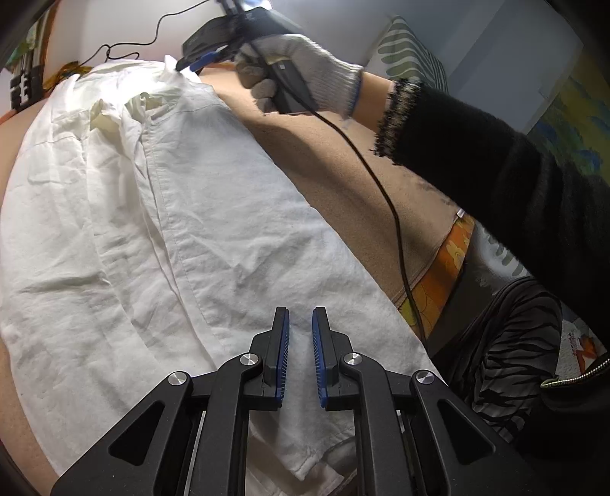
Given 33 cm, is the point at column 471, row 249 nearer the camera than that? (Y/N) N
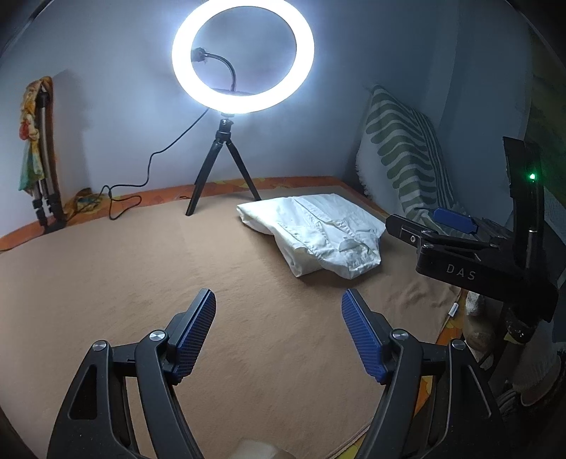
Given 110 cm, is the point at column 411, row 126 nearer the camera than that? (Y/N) Y
